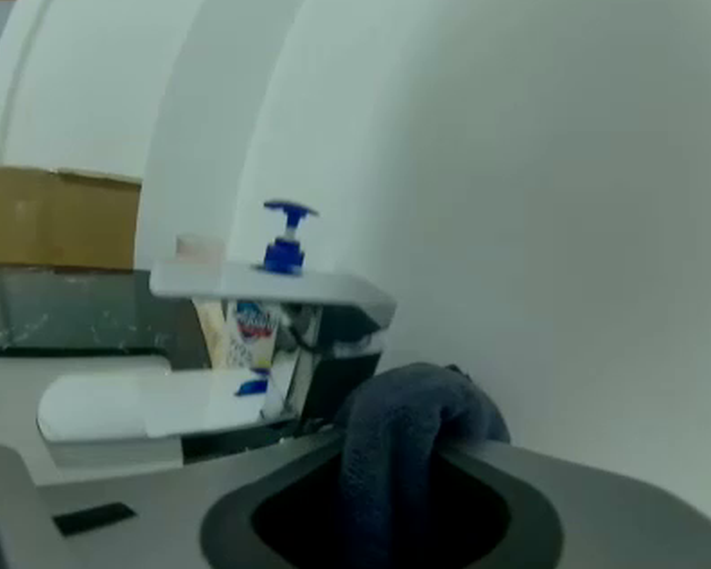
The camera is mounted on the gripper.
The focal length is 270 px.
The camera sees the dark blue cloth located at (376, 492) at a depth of 7.0 cm.
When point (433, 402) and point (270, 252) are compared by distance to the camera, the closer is point (433, 402).
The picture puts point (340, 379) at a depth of 12.2 cm.
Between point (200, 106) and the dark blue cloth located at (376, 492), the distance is 66.9 cm.
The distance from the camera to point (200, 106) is 46.8 cm.
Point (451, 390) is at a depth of 8.9 cm.
